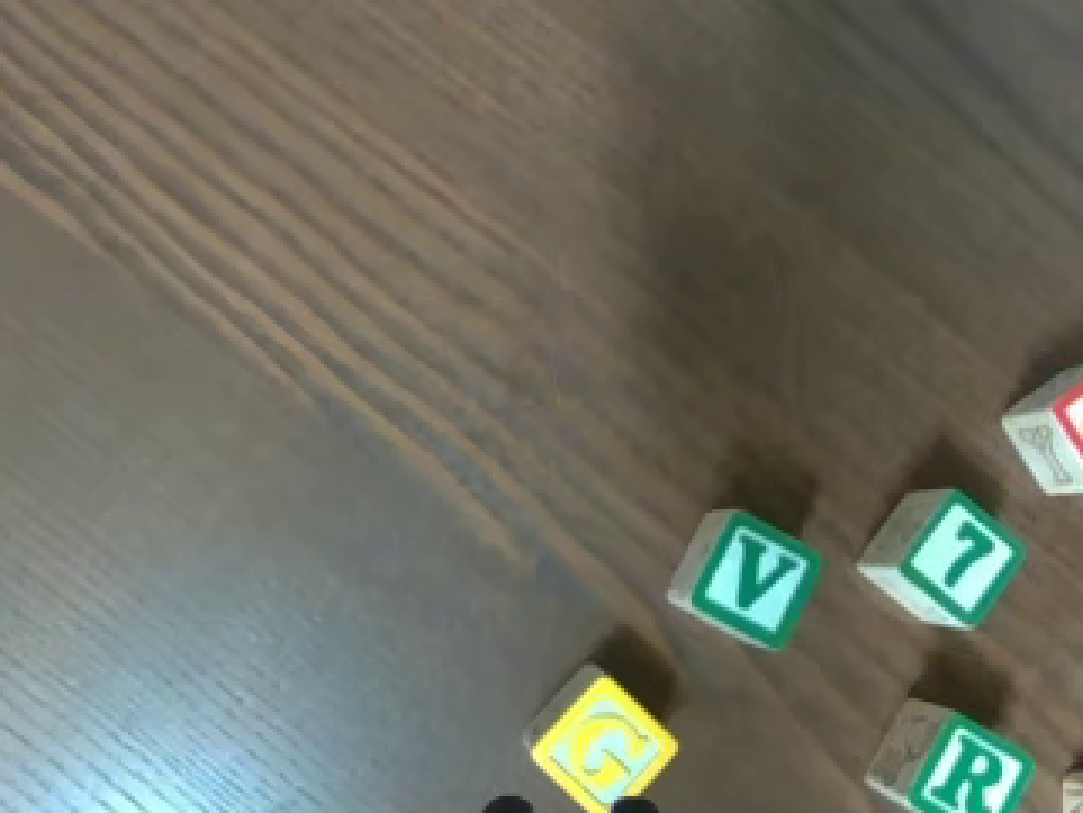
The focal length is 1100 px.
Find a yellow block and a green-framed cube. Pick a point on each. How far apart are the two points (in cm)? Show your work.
Yellow block: pixel (605, 747), depth ≈ 29.6 cm
Green-framed cube: pixel (747, 571), depth ≈ 30.3 cm
Offset across the image ≈ 6.1 cm
Depth offset = 30.3 - 29.6 = 0.7 cm
Total distance = sqrt(offset across the image^2 + depth offset^2) = sqrt(6.1^2 + 0.7^2) = 6.1 cm
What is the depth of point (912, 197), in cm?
34.8
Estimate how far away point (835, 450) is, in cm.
34.0
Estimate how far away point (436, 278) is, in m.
0.328
